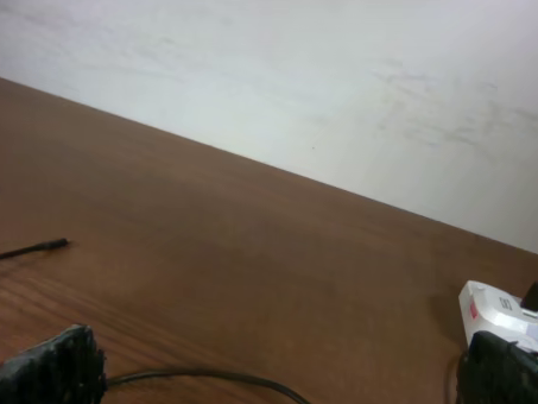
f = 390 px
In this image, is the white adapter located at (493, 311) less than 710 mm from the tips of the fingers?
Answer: Yes
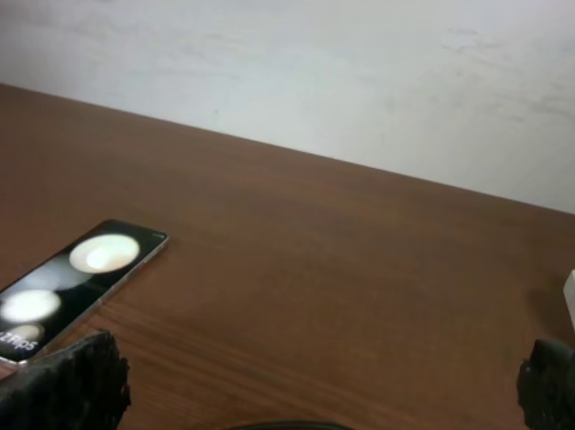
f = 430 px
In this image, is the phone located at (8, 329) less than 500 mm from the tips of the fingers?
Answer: Yes
